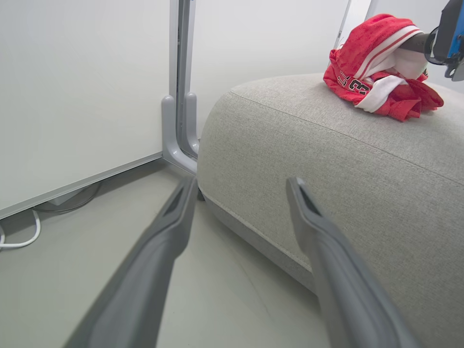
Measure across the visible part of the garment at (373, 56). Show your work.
Real size: about 13.6 cm
Edge pixels: (363, 23), (391, 116)
Size in the image = sqrt((391 - 363)^2 + (116 - 23)^2) = 97 px
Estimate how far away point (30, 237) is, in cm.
46.7
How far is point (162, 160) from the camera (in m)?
0.78
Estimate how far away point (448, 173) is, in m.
0.25
